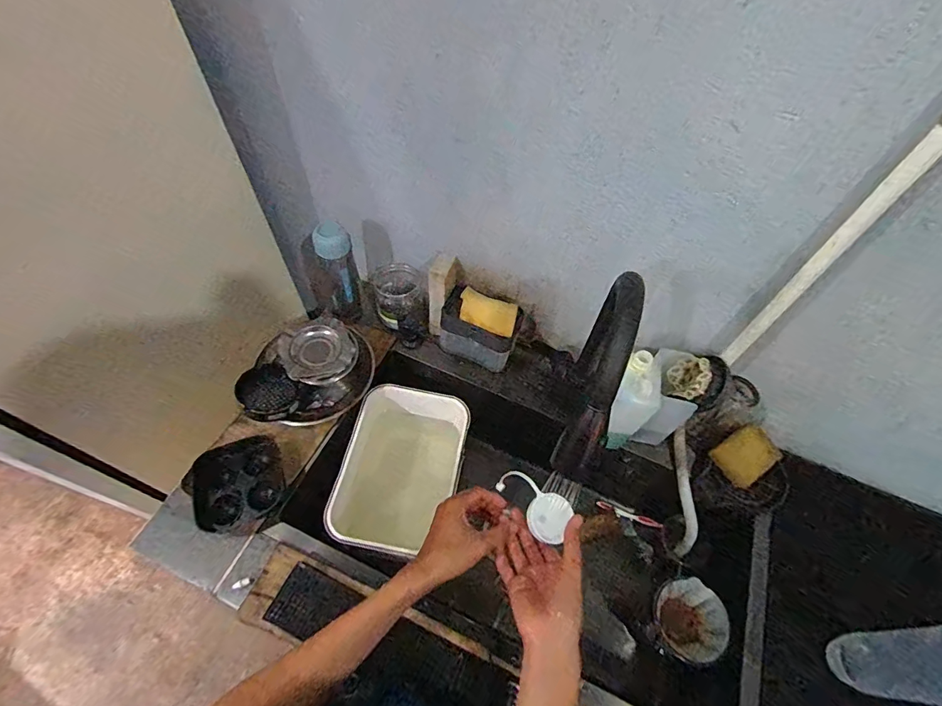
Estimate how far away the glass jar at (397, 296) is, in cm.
88.3
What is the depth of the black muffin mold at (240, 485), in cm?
68.8
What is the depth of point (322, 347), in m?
0.76
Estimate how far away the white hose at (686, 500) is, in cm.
80.7
